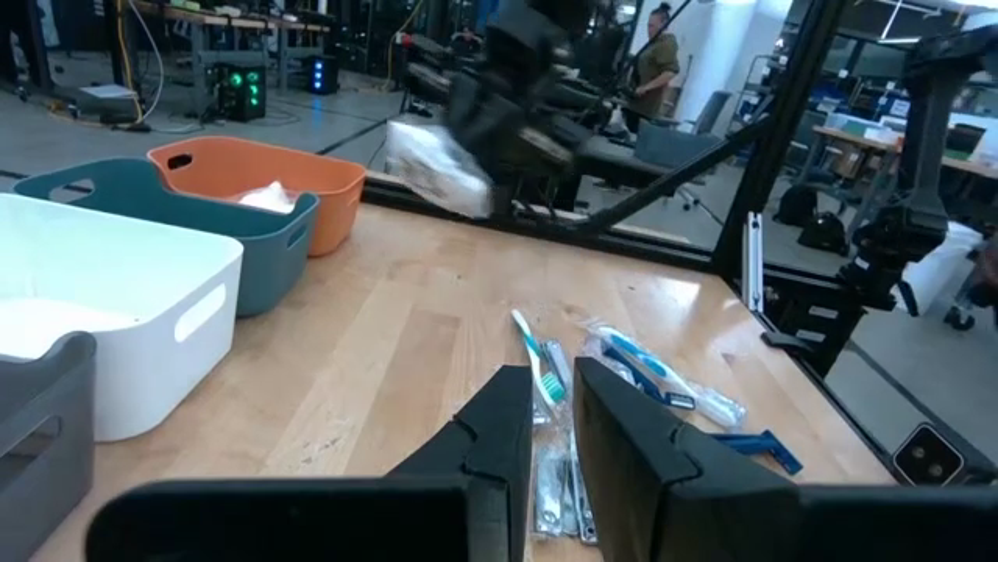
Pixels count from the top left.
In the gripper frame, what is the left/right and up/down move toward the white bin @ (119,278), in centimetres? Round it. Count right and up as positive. [-30, -7]
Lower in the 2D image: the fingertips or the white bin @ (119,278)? the fingertips
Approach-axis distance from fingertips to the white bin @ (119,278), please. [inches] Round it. 10
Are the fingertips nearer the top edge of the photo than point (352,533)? yes
